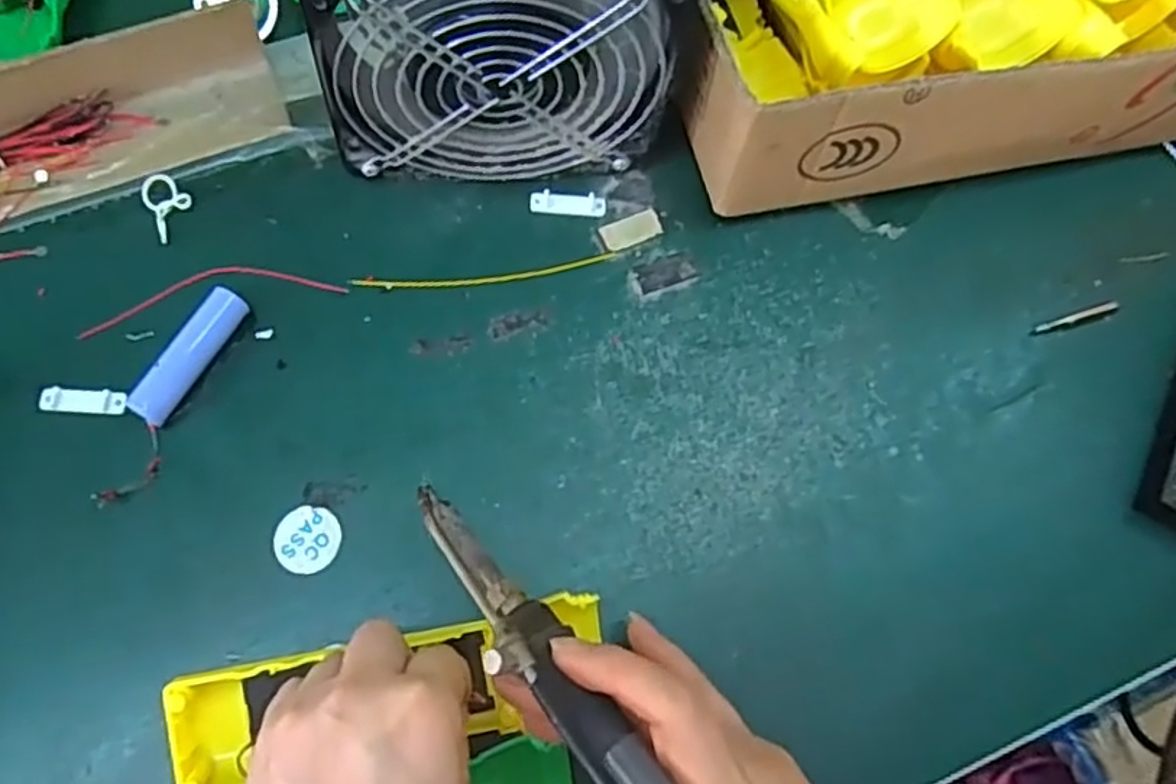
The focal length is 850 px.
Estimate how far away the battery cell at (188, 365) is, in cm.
38.2
